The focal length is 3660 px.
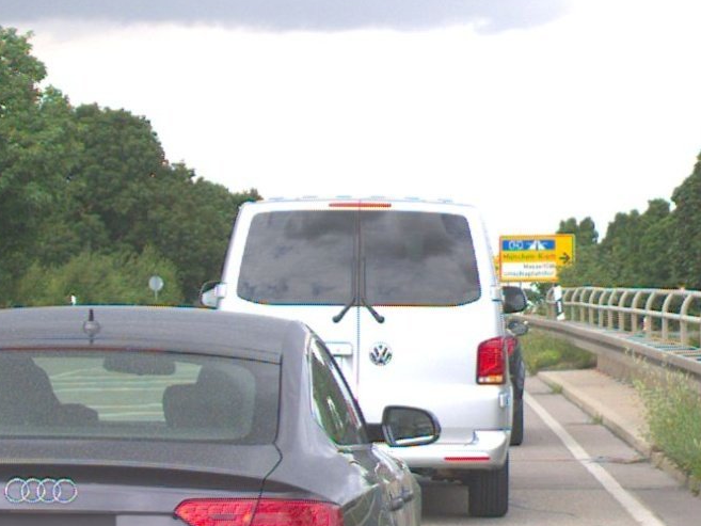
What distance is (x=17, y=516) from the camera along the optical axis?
377 inches

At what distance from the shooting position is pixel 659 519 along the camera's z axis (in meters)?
22.2

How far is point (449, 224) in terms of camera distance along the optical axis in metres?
21.7

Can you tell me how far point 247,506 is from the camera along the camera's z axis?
9490 millimetres

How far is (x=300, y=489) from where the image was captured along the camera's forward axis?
9579 millimetres
